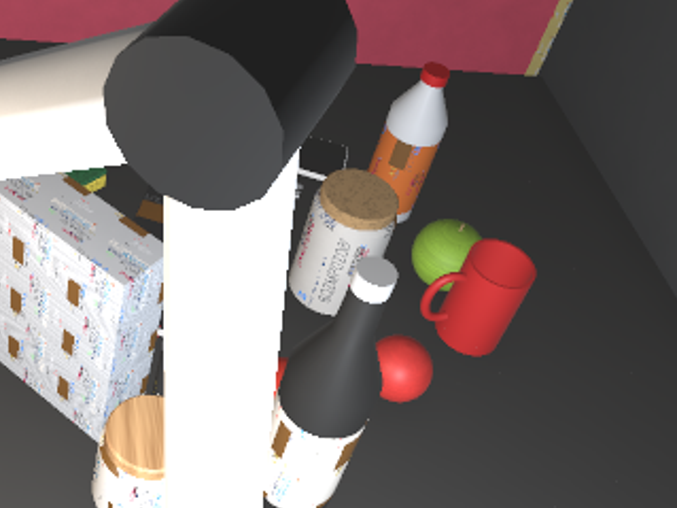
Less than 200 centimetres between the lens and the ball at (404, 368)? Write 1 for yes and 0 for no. 1
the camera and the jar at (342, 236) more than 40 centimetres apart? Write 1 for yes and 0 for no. 1
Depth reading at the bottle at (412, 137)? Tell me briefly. Approximately 112.1 centimetres.
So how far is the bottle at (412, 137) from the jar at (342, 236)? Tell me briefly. It's about 18.9 centimetres.
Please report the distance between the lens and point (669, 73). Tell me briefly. Around 126.7 centimetres.
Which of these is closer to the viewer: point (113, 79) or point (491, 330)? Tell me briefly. Point (113, 79) is nearer.
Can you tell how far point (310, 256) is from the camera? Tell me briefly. About 103.0 centimetres from the camera.
